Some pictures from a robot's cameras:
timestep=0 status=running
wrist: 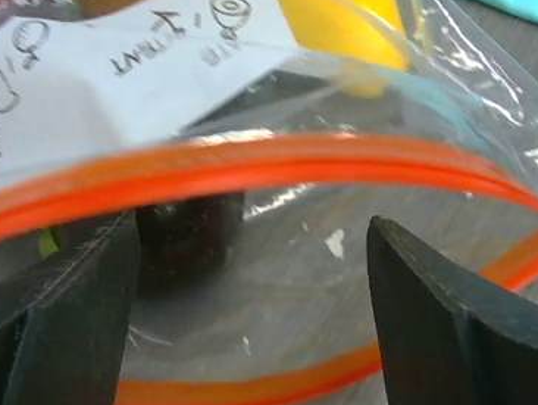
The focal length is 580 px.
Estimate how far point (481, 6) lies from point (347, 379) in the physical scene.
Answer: 17.9cm
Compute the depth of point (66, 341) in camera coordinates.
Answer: 9.5cm
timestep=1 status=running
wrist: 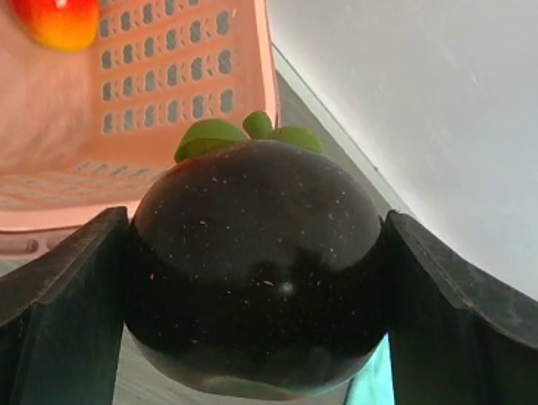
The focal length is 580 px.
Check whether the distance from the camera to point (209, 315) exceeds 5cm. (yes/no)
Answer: yes
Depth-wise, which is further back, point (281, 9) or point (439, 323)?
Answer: point (281, 9)
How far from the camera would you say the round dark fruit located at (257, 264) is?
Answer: 11.1cm
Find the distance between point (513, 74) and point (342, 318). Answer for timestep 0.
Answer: 12.9cm
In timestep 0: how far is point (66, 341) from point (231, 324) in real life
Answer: 10.7cm
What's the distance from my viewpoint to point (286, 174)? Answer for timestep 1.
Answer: 12.0cm
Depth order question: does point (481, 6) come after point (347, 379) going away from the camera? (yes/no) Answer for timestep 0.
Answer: yes
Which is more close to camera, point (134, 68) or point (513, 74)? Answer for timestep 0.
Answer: point (134, 68)
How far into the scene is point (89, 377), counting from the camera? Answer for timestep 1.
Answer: 11.2cm
